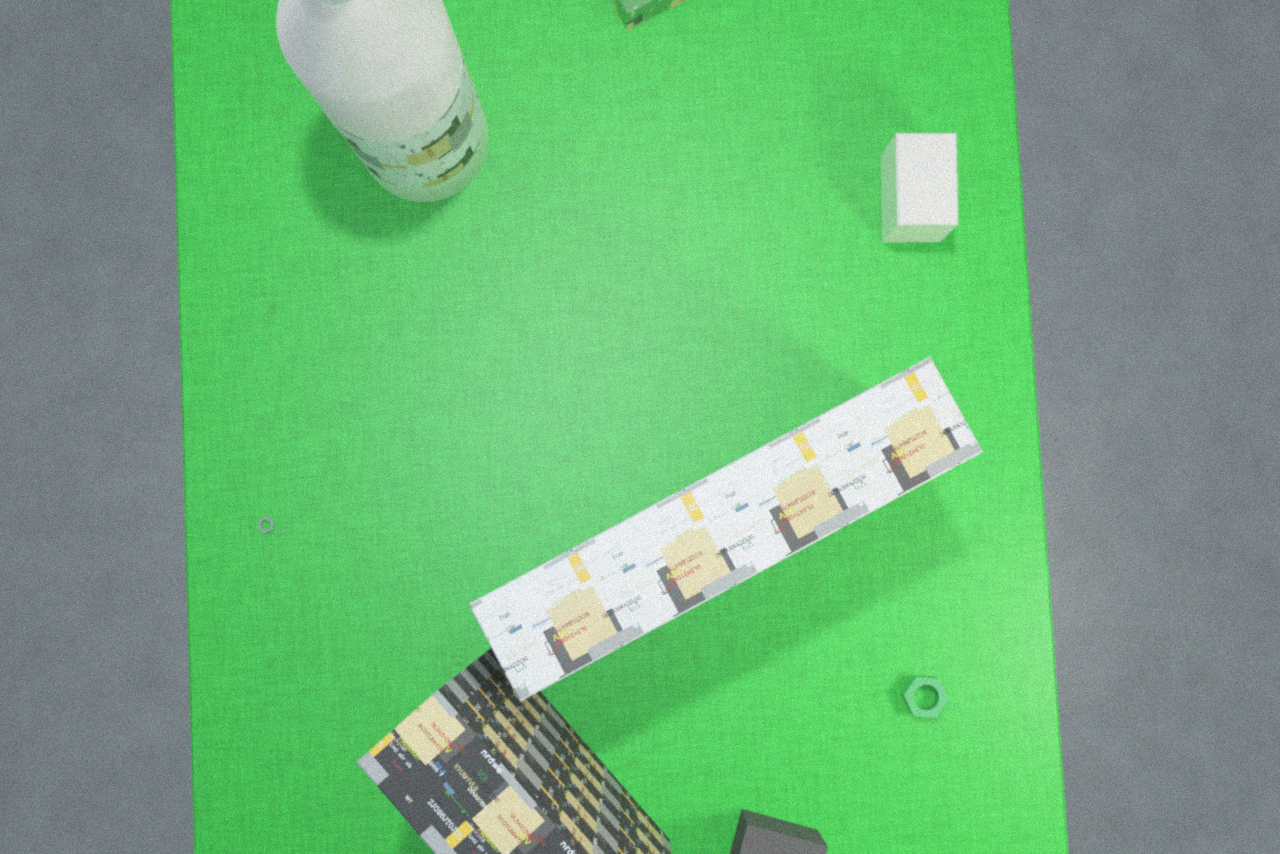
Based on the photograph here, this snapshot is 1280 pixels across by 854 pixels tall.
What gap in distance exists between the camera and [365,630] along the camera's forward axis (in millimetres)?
974

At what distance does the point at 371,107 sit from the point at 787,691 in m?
0.465

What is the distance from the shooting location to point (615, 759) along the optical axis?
3.176 ft

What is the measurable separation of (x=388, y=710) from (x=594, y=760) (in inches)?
5.64

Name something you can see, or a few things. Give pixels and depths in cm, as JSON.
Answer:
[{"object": "block", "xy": [919, 187], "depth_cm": 93.5}]

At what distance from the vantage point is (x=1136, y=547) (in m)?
1.831

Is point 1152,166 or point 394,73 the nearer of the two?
point 394,73

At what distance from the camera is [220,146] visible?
39.25 inches

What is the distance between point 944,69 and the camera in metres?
1.001

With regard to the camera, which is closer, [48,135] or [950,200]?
[950,200]

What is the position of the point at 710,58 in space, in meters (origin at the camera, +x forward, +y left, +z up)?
(1.002, -0.048, 0.253)

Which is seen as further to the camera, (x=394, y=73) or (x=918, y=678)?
(x=918, y=678)

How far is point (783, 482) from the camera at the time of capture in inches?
30.77

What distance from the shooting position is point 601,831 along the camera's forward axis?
30.26 inches

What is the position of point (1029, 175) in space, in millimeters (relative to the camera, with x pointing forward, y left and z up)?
(1864, -498, 321)

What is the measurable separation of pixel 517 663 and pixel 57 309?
1.299 m

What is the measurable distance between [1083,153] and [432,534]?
3.972 ft

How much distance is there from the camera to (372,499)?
0.980 meters
